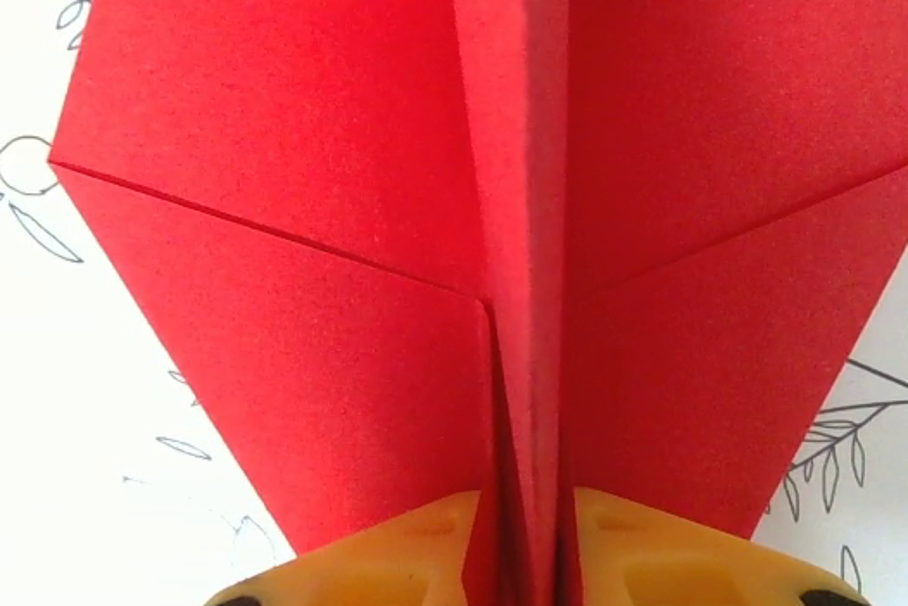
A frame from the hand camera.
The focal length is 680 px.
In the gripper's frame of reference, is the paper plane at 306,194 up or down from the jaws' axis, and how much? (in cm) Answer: Up by 4.5 cm.
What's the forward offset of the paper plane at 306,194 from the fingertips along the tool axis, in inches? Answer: 0.3 in.
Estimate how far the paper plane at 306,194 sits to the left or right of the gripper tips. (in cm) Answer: Left by 2.6 cm.
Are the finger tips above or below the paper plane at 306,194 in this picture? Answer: Below.
